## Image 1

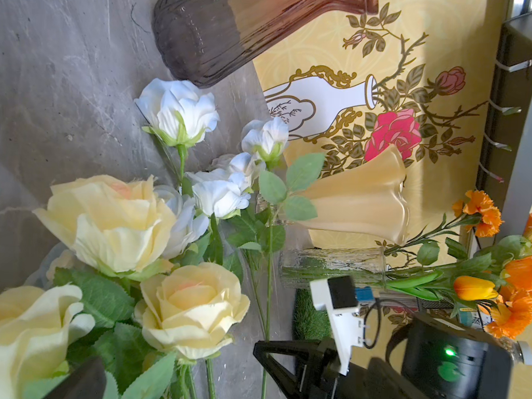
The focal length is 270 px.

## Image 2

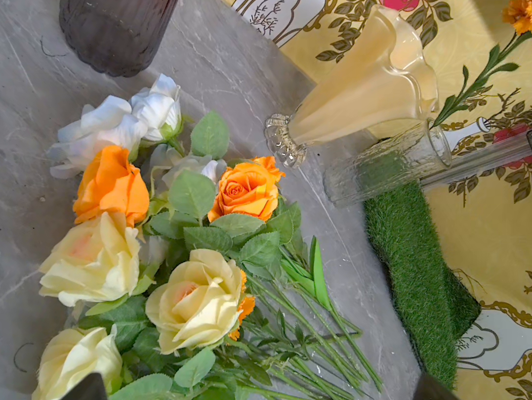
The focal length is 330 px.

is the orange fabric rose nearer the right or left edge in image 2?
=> left
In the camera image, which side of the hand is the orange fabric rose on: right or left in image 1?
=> right
